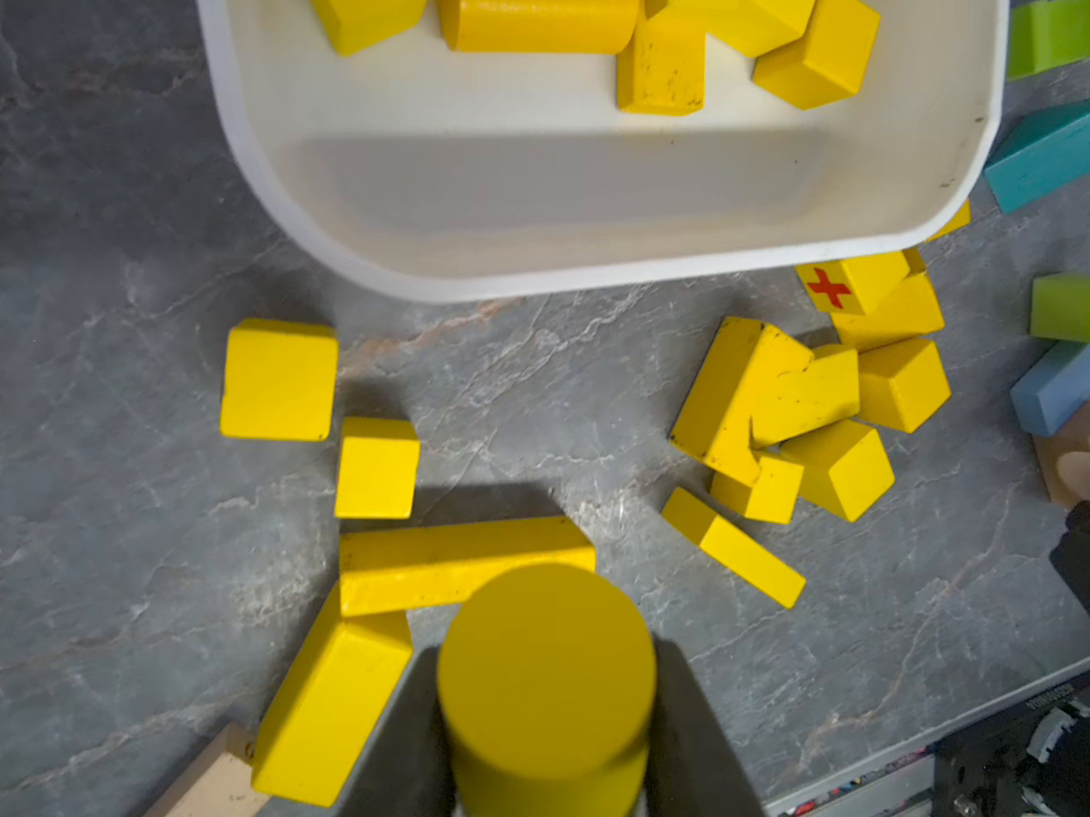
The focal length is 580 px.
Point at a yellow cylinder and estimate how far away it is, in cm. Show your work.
Location: (547, 729)
Opposite edges: (443, 719), (650, 719)
Size in pixels = 650 - 443 = 207 px
Physical size ≈ 2.5 cm
Distance = focal length × physical size / size in pixels = 580 × 2.5 / 207 = 7.0 cm
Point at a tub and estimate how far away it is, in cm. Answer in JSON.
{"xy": [239, 112], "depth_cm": 12.6}
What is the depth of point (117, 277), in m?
0.18
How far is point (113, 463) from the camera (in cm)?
18.5
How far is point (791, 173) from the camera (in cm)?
25.1
